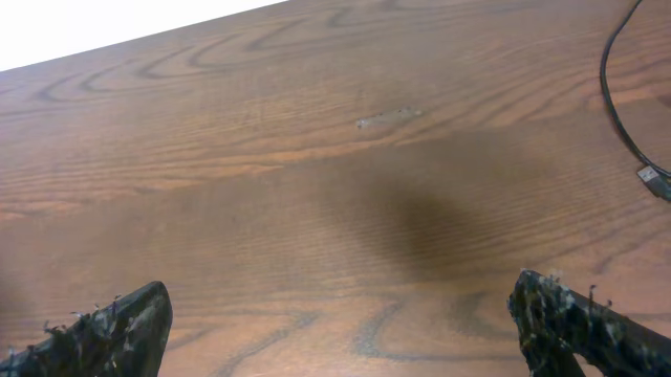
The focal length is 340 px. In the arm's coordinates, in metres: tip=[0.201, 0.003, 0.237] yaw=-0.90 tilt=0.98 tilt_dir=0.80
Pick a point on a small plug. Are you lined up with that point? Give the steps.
Small plug: at (655, 181)
Going straight down, the gripper lands at: (382, 366)
Error right in the picture ≈ 0.278 m
Error up in the picture ≈ 0.159 m
Picture right, in the arm's axes = (cos(yaw), sin(yaw)) = (cos(-0.90), sin(-0.90)) = (0.622, -0.783)
Picture up, in the arm's axes = (-sin(yaw), cos(yaw)) = (0.783, 0.622)
Move = error right × picture right + error up × picture up = 0.278 × (0.622, -0.783) + 0.159 × (0.783, 0.622) = (0.297, -0.119) m
Target = tip + move = (0.201, 0.003) + (0.297, -0.119) = (0.498, -0.116) m
Length of the move = √(0.297² + (-0.119)²) = 0.320 m
Lined up (within 0.02 m)? 0.320 ≥ 0.02, so no
